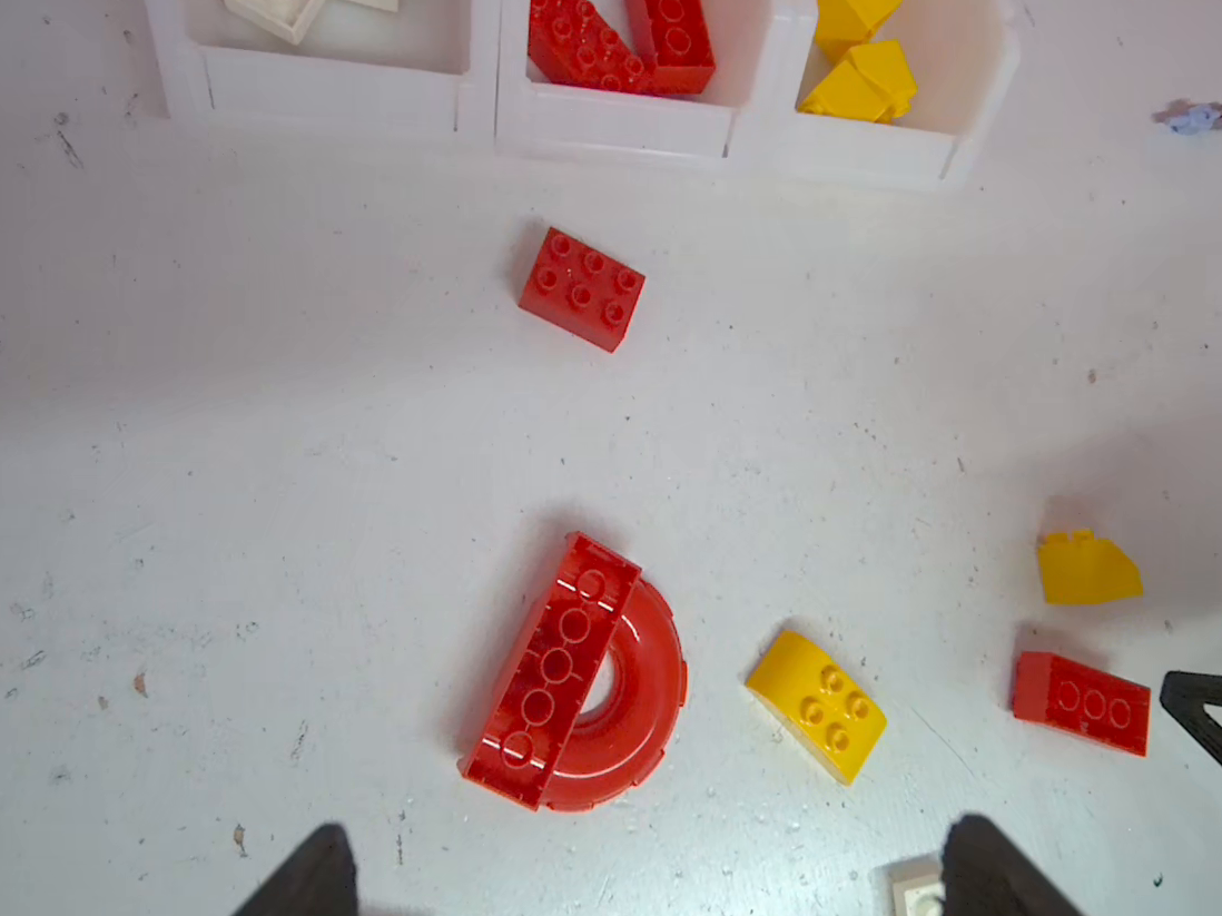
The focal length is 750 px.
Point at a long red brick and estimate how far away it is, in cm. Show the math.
Location: (1080, 706)
Edge pixels: (1014, 679), (1148, 722)
Apparent size = √((1148 − 1014)² + (722 − 679)²) = 141 px
Actual size ≈ 7.2 cm
Depth = focal length × actual size ÷ apparent size = 750 × 7.2 ÷ 141 = 38.3 cm
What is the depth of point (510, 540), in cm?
31.8
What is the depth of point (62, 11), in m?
0.304
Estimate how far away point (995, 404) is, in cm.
40.5
